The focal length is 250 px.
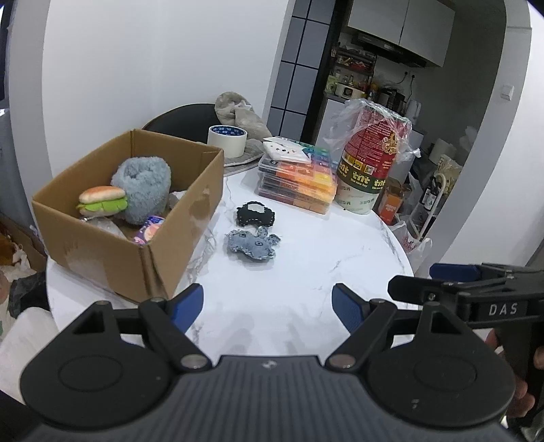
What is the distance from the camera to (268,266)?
31.5cm

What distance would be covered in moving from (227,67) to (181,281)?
0.890 m

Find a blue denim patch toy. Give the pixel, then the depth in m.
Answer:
(252, 243), 0.309 m

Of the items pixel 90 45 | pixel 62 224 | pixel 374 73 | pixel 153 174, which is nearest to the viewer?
pixel 62 224

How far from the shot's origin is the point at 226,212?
1.266 feet

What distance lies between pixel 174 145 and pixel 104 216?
14.7 cm

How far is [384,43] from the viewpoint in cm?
162.1

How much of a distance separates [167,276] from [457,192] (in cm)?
151.3

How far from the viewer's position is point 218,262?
0.302 metres

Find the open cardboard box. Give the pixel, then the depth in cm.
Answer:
(143, 269), 17.4 cm

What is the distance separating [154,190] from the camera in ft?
0.922

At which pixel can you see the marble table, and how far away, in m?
[306, 258], 0.340 m

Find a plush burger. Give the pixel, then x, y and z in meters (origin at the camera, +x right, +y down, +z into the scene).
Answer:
(103, 200), at (-0.172, -0.029, 0.222)

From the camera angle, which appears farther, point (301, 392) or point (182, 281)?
point (182, 281)

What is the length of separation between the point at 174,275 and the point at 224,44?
93.4cm

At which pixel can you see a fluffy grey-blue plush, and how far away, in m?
(143, 184), 0.273 m

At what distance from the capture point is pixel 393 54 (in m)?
1.727

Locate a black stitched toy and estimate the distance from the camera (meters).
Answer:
(255, 215), 0.366 meters

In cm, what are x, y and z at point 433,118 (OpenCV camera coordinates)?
(180.0, -118.2, 212.4)

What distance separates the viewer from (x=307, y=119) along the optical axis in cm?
252.4

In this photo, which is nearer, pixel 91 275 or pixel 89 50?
pixel 91 275

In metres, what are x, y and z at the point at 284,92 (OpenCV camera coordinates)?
(0.173, -1.430, 2.399)

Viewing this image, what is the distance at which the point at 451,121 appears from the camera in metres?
2.080
